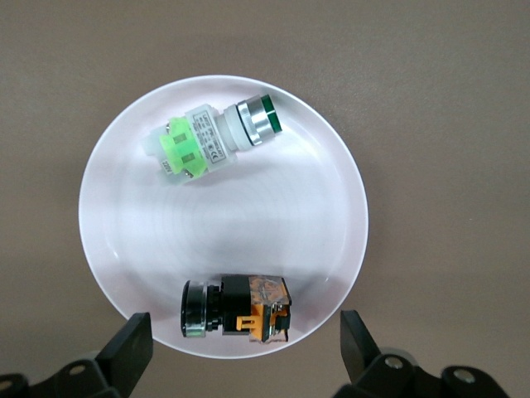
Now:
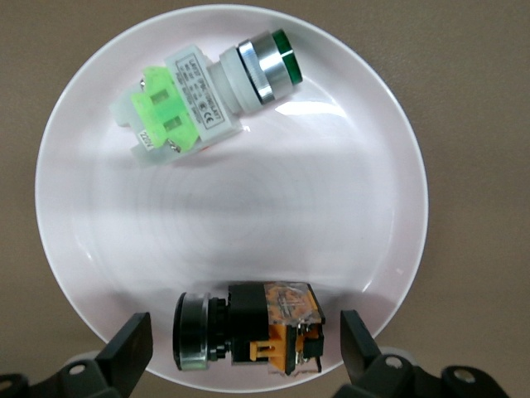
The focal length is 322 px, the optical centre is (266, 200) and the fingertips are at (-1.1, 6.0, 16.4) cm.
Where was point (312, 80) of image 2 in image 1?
[289, 127]
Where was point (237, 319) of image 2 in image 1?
[228, 300]
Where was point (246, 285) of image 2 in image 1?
[235, 277]
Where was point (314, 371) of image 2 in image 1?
[282, 341]
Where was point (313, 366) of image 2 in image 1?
[282, 337]
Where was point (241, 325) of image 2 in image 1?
[231, 304]
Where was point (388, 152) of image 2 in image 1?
[342, 181]
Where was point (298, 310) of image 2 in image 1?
[273, 295]
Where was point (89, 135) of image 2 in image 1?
[121, 159]
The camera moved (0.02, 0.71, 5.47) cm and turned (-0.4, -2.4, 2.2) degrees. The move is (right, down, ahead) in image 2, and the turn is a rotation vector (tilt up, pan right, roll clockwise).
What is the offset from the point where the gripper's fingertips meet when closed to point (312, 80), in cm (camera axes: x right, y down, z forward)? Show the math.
Match in image 1: (289, 127)
Lens distortion: small
With the camera's turn undone = (289, 127) rotated by (0.4, 2.4, -2.2) degrees = (300, 123)
Shift in y = 123 - 80 = 43 px
Pixels from centre = 123 - 200 = -77 px
Depth = (focal length * move down - pixels from centre * move ahead) / shift = (322 * 0.71 - (-77) * 5.47) / 43 = (228.62 - (-421.19)) / 43 = 649.81 / 43 = 15.1 cm
Right of the camera = (x - centre x) * depth / focal length = (312 - 266) * 15.1 / 322 = 2.2 cm
Down from the camera = (y - centre y) * depth / focal length = (80 - 200) * 15.1 / 322 = -5.6 cm
From the fingertips = (right, down, depth) - fingertips = (2.2, -5.6, 15.1) - (-1.1, 6.0, 16.4) = (3.3, -11.6, -1.3) cm
Between the fingers? no
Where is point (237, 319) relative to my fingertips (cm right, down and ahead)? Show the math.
Match in image 1: (228, 300)
Lens distortion: small
With the camera's turn undone = (228, 300) rotated by (0.4, 2.4, -2.2) degrees = (245, 298)
Shift in y = 298 - 319 = -21 px
Pixels from centre = 298 - 200 = 98 px
Depth = (focal length * move down - pixels from centre * move ahead) / shift = (322 * 0.71 - 98 * 5.47) / (-21) = (228.62 - 536.06) / (-21) = -307.44 / (-21) = 14.6 cm
Right of the camera = (x - centre x) * depth / focal length = (237 - 266) * 14.6 / 322 = -1.3 cm
Down from the camera = (y - centre y) * depth / focal length = (319 - 200) * 14.6 / 322 = 5.4 cm
From the fingertips = (right, down, depth) - fingertips = (-1.3, 5.4, 14.6) - (-1.1, 6.0, 16.4) = (-0.2, -0.6, -1.8) cm
Between the fingers? yes
